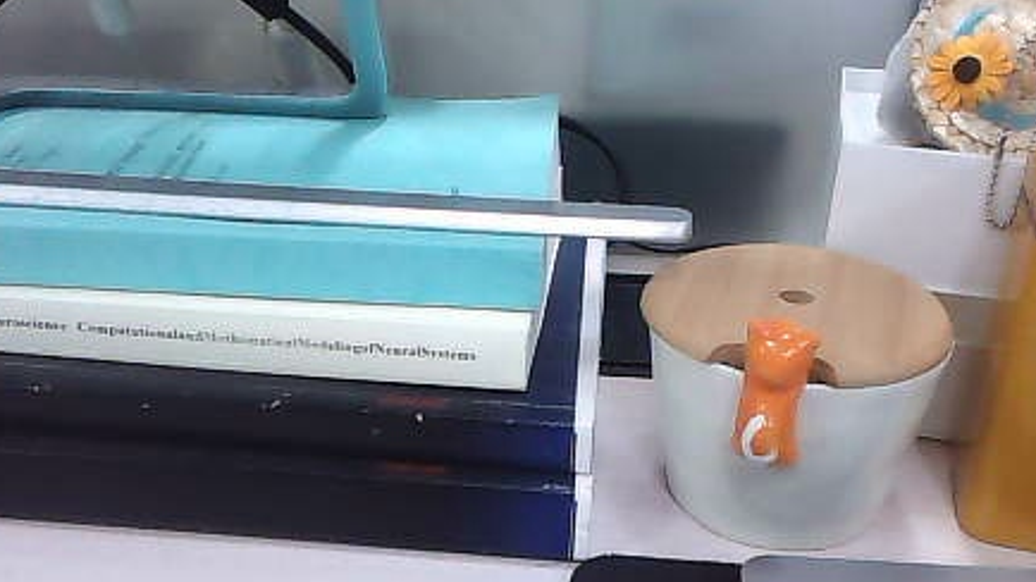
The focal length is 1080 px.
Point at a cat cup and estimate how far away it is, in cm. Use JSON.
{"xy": [788, 397], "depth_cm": 32.3}
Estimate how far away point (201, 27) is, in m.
0.522
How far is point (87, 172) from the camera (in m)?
0.413
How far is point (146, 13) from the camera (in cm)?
52.5
